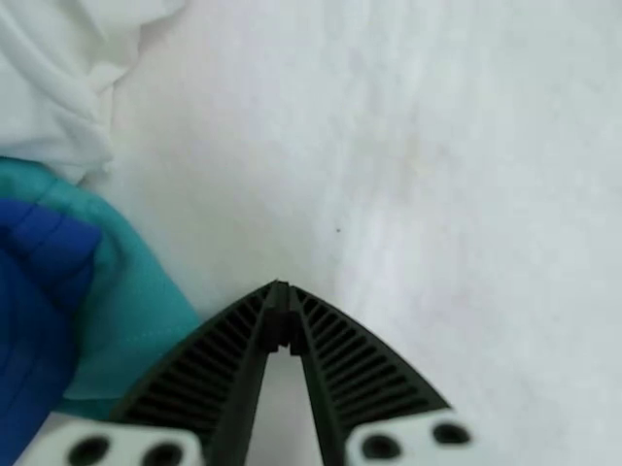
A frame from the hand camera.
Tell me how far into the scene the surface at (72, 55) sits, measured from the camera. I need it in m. 0.107
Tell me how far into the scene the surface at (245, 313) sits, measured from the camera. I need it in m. 0.117
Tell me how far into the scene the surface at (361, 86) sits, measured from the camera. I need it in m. 0.129
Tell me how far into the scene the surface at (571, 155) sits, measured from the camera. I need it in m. 0.119
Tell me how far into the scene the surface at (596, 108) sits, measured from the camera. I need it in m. 0.117
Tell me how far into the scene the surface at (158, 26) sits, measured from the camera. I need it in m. 0.141
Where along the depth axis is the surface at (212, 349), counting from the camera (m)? 0.099
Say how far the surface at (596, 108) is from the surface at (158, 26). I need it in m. 0.131
